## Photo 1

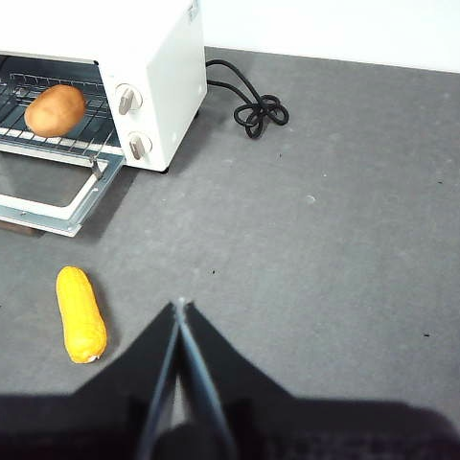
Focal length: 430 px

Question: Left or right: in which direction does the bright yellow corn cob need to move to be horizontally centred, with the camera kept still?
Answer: Right

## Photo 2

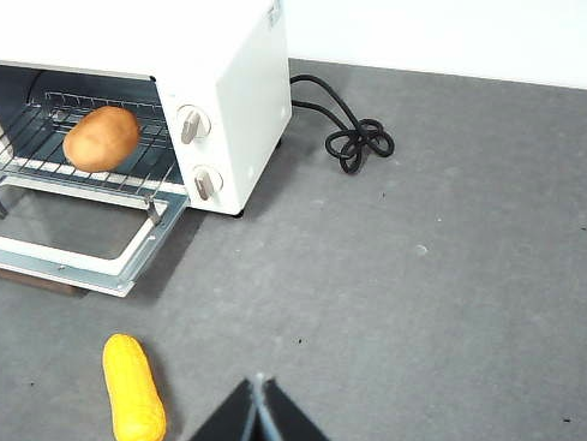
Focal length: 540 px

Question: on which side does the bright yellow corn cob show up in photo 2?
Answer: Left

